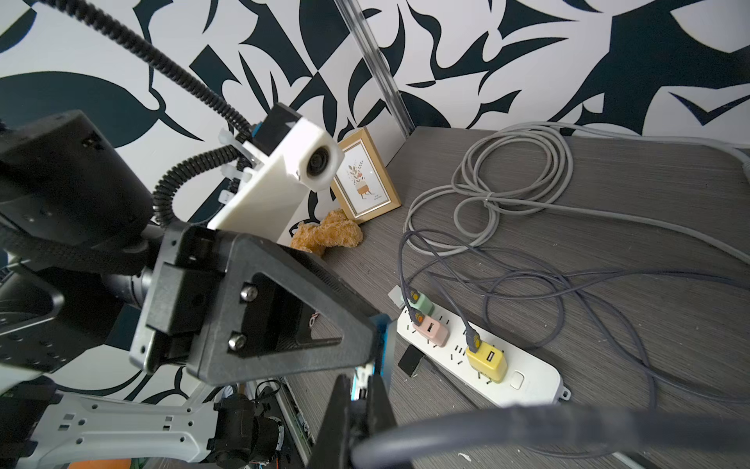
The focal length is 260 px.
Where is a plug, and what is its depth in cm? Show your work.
Position in the image: (431, 328)
Edges: (417, 320), (447, 339)
Apparent span = √((447 − 417)² + (339 − 320)²) = 36 px
True span ≈ 5.0 cm
Depth = focal length × true span ÷ apparent span = 260 × 5.0 ÷ 36 = 36.1 cm
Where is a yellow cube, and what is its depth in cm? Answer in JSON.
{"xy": [488, 360], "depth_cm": 31.4}
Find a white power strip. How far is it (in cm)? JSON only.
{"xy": [540, 389], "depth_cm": 30.9}
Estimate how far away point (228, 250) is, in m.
0.128
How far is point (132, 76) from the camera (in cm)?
45.8
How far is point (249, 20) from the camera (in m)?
0.529
